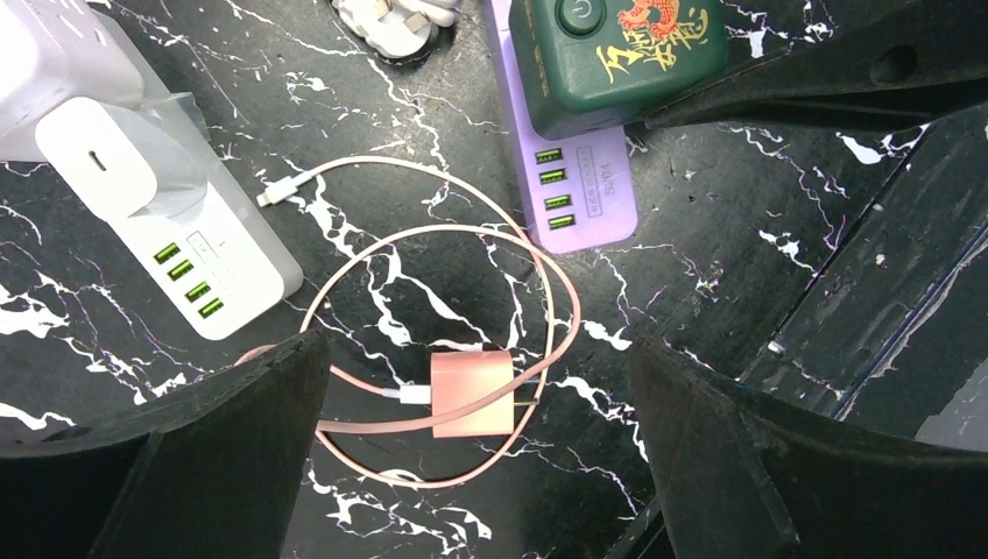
If objects were handed over in order from the top of the image to the bottom, which of the purple power strip near (587, 220) or the dark green adapter near (612, 52) would be handed over last? Return JSON. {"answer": "the purple power strip"}
Is the gripper's horizontal pixel coordinate smaller or larger than the dark green adapter near (612, 52)'s, when x is measured from the left edge of the camera image? Return JSON. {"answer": "smaller"}
Counting everything to the gripper's left as seen by the camera, is the dark green adapter near (612, 52) one of the things counted? Return JSON. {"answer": "no"}
